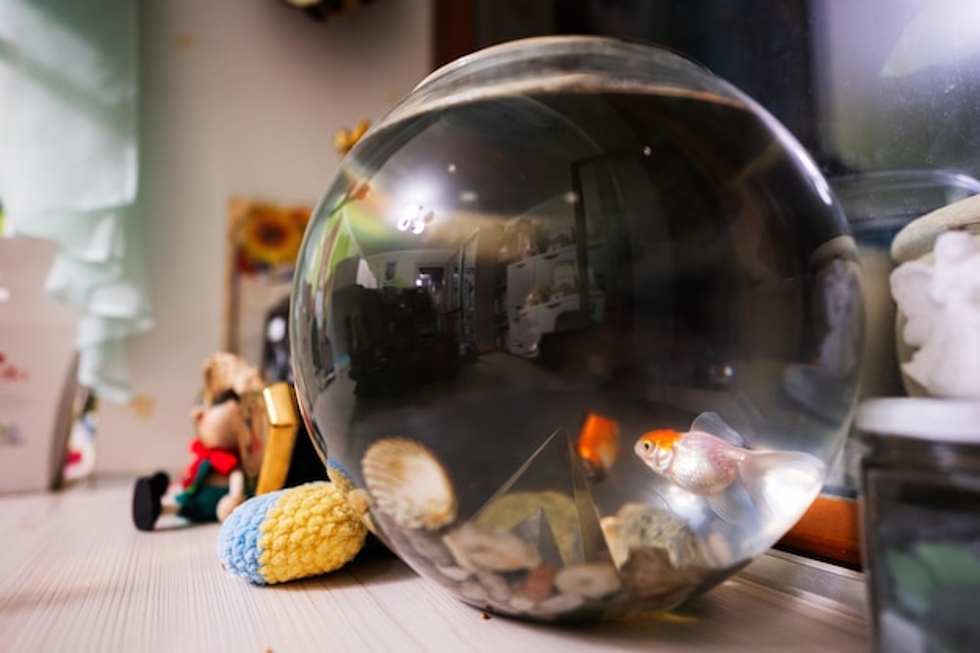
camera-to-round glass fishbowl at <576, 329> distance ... 24.9 centimetres
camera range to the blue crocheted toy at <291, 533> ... 35.9 centimetres
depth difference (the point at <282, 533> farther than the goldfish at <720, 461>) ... 8.0 centimetres
